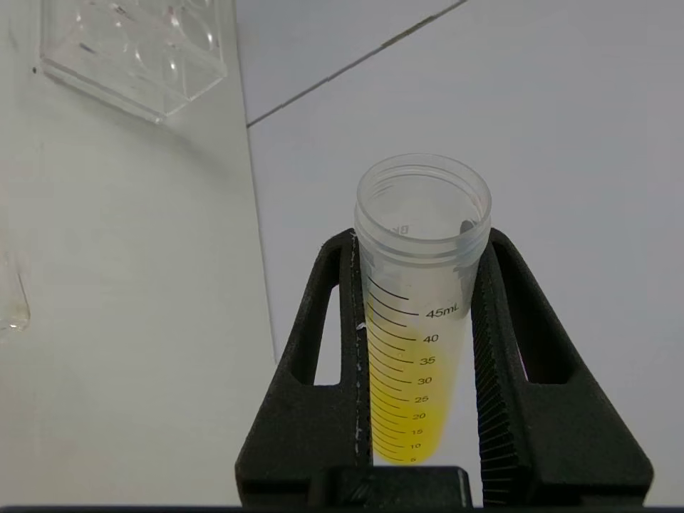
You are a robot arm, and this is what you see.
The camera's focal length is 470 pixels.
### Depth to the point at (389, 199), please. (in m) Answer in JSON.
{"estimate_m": 0.122}

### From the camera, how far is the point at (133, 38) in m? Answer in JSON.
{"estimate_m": 0.354}

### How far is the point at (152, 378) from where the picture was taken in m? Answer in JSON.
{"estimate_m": 0.289}

